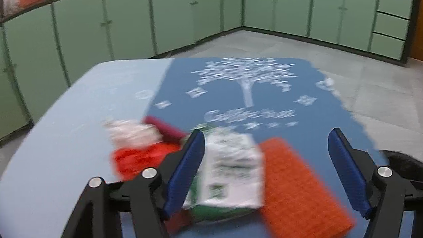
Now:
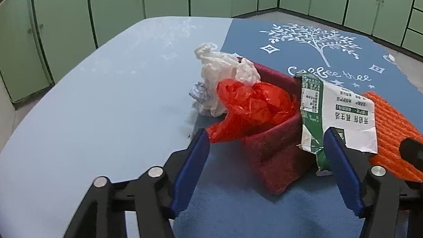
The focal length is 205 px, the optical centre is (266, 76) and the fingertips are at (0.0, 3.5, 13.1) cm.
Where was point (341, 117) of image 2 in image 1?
[222, 175]
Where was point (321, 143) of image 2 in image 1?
[199, 199]
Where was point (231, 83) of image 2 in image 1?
[121, 153]
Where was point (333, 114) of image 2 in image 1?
[213, 173]
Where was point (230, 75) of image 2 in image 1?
[127, 143]
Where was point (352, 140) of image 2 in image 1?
[230, 196]
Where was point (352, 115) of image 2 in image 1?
[233, 172]
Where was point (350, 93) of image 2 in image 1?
[236, 149]
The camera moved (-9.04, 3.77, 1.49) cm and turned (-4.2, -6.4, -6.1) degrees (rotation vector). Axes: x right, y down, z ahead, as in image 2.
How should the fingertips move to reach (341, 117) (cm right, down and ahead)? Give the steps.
Same point in image 1: (222, 175)
Lens distortion: too large to triangulate
Depth by eye: about 15.7 cm
Right of the camera: about 6.1 cm
Down from the camera: about 3.4 cm
Offset = (right, down, depth) - fingertips = (6.1, 3.4, 15.7) - (0.0, 3.5, 13.1) = (6.1, -0.1, 2.6) cm
If I closed now, would that point be between the fingertips? no
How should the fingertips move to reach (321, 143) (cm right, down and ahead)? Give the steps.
Same point in image 1: (199, 199)
Lens distortion: too large to triangulate
Depth by eye: about 13.6 cm
Right of the camera: about 3.8 cm
Down from the camera: about 4.7 cm
Offset = (right, down, depth) - fingertips = (3.8, 4.7, 13.6) - (0.0, 3.5, 13.1) = (3.8, 1.2, 0.5) cm
If I closed now, would that point be between the fingertips? maybe
